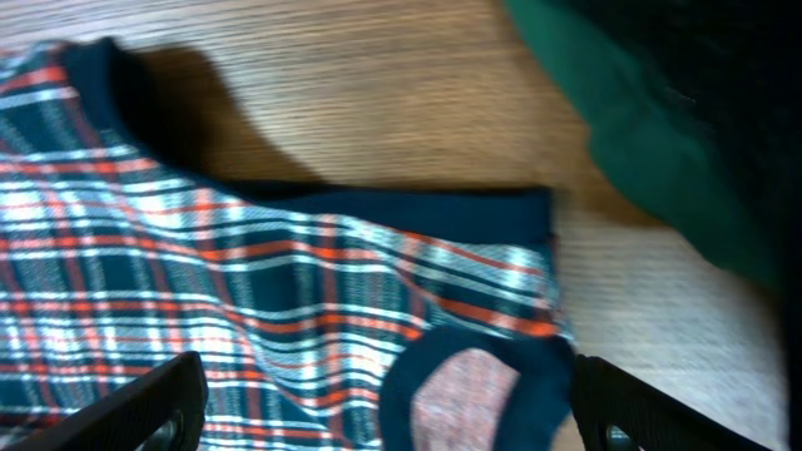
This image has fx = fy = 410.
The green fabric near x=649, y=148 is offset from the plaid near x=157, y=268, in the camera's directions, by 20 cm right, 5 cm up and 5 cm back.
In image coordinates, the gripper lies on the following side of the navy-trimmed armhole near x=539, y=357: left.
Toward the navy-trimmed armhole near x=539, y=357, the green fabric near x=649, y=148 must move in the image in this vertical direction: down.
